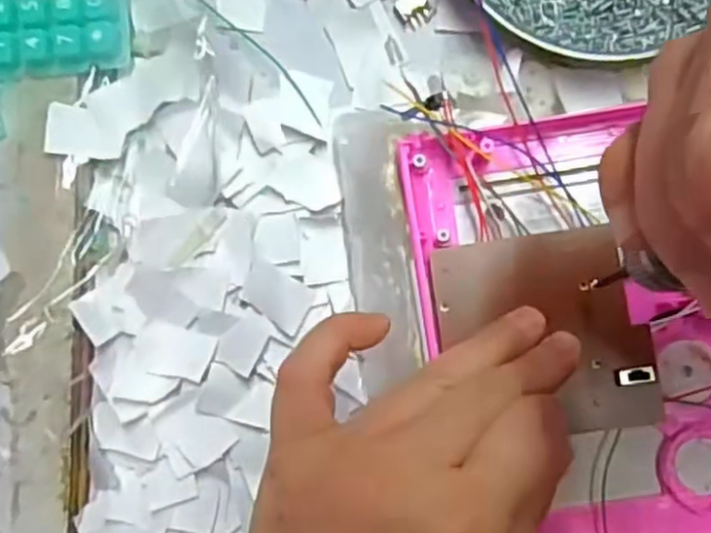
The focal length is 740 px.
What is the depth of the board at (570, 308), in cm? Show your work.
Edge pixels: (443, 351), (634, 324)
True size ≈ 6.9 cm
Size in pixels = √((634 − 443)² + (351 − 324)²) = 193 px
Depth = focal length × true size ÷ size in pixels = 740 × 6.9 ÷ 193 = 26.5 cm
